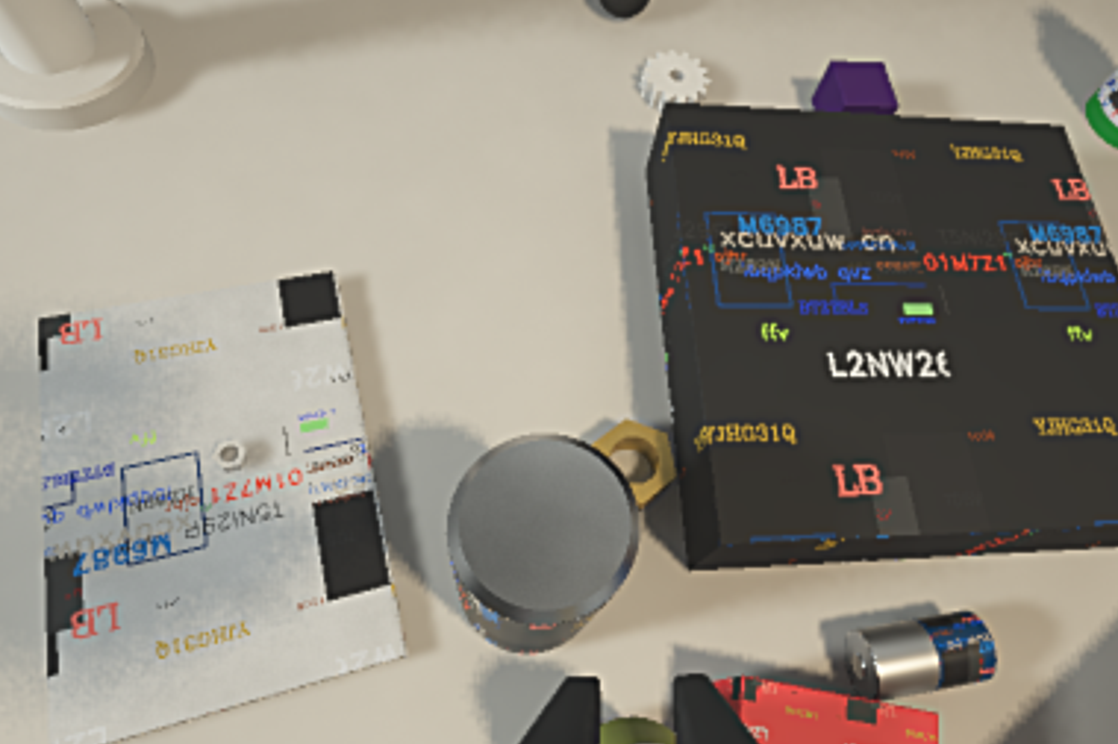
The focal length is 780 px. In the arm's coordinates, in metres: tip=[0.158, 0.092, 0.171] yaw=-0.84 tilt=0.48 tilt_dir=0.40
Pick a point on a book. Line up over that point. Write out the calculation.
Book: at (189, 536)
Where the gripper would land: (550, 716)
Offset right in the picture: about -0.163 m
Offset up in the picture: about 0.075 m
Picture right, in the arm's axes = (cos(yaw), sin(yaw)) = (cos(-0.84), sin(-0.84)) = (0.667, -0.745)
Picture up, in the arm's axes = (-sin(yaw), cos(yaw)) = (0.745, 0.667)
Move = offset right * picture right + offset up * picture up = -0.163 * (0.667, -0.745) + 0.075 * (0.745, 0.667) = (-0.053, 0.171) m
Target = tip + move = (0.158, 0.092) + (-0.053, 0.171) = (0.105, 0.263) m
Length of the move = sqrt((-0.053)^2 + 0.171^2) = 0.179 m
Already lined up (within 0.02 m)? 0.179 >= 0.02, so no
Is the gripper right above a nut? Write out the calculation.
Nut: at (648, 448)
Where the gripper would land: (550, 716)
Offset right in the picture: about 0.045 m
Offset up in the picture: about 0.124 m
Picture right, in the arm's axes = (cos(yaw), sin(yaw)) = (cos(-0.84), sin(-0.84)) = (0.667, -0.745)
Picture up, in the arm's axes = (-sin(yaw), cos(yaw)) = (0.745, 0.667)
Move = offset right * picture right + offset up * picture up = 0.045 * (0.667, -0.745) + 0.124 * (0.745, 0.667) = (0.122, 0.049) m
Target = tip + move = (0.158, 0.092) + (0.122, 0.049) = (0.280, 0.141) m
Length of the move = sqrt(0.122^2 + 0.049^2) = 0.131 m
Lined up (within 0.02 m)? 0.131 >= 0.02, so no
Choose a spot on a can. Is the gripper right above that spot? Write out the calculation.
Can: at (539, 539)
Where the gripper would land: (550, 716)
Offset right in the picture: about -0.013 m
Offset up in the picture: about 0.052 m
Picture right, in the arm's axes = (cos(yaw), sin(yaw)) = (cos(-0.84), sin(-0.84)) = (0.667, -0.745)
Picture up, in the arm's axes = (-sin(yaw), cos(yaw)) = (0.745, 0.667)
Move = offset right * picture right + offset up * picture up = -0.013 * (0.667, -0.745) + 0.052 * (0.745, 0.667) = (0.030, 0.044) m
Target = tip + move = (0.158, 0.092) + (0.030, 0.044) = (0.188, 0.136) m
Length of the move = sqrt(0.030^2 + 0.044^2) = 0.053 m
Lined up (within 0.02 m)? 0.053 >= 0.02, so no
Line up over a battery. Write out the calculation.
Battery: at (919, 657)
Where the gripper would land: (550, 716)
Offset right in the picture: about 0.165 m
Offset up in the picture: about 0.022 m
Picture right, in the arm's axes = (cos(yaw), sin(yaw)) = (cos(-0.84), sin(-0.84)) = (0.667, -0.745)
Picture up, in the arm's axes = (-sin(yaw), cos(yaw)) = (0.745, 0.667)
Move = offset right * picture right + offset up * picture up = 0.165 * (0.667, -0.745) + 0.022 * (0.745, 0.667) = (0.126, -0.108) m
Target = tip + move = (0.158, 0.092) + (0.126, -0.108) = (0.284, -0.016) m
Length of the move = sqrt(0.126^2 + (-0.108)^2) = 0.166 m
Already lined up (within 0.02 m)? 0.166 >= 0.02, so no
